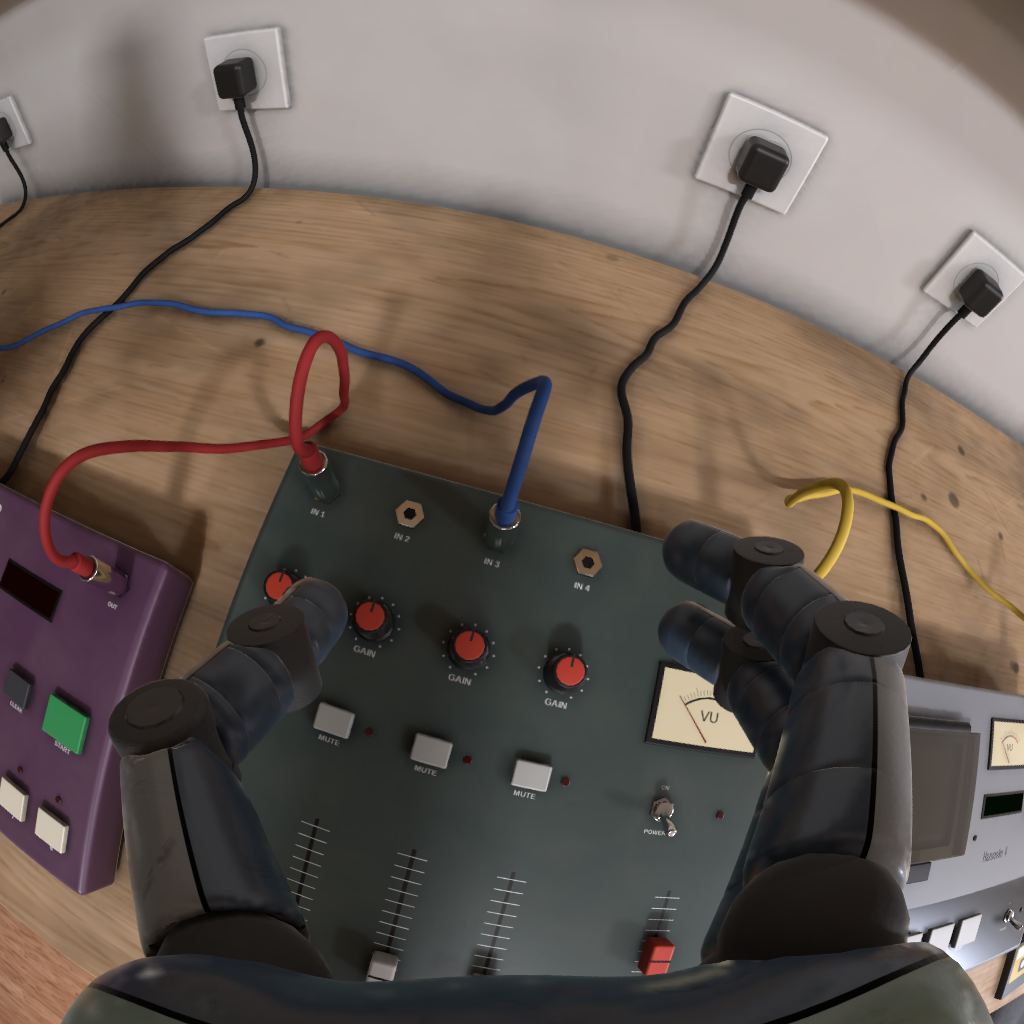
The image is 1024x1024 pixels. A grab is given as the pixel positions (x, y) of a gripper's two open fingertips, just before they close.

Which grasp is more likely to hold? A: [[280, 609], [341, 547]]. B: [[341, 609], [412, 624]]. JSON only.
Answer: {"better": "B", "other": "misses"}

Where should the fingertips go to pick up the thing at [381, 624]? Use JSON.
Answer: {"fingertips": [[341, 654], [408, 593]]}

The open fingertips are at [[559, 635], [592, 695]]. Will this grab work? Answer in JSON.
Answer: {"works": true}

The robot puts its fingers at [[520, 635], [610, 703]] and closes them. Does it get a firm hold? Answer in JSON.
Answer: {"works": true}

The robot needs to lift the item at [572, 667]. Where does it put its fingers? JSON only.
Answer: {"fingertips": [[546, 633], [579, 712]]}

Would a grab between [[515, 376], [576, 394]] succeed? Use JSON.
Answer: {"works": false, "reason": "slips"}

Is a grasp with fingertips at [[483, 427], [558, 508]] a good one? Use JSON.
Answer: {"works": true}

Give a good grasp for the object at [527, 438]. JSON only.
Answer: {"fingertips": [[489, 447], [556, 468]]}

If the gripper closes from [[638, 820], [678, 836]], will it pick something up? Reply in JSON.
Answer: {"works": true}

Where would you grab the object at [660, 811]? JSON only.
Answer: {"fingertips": [[638, 808], [689, 823]]}

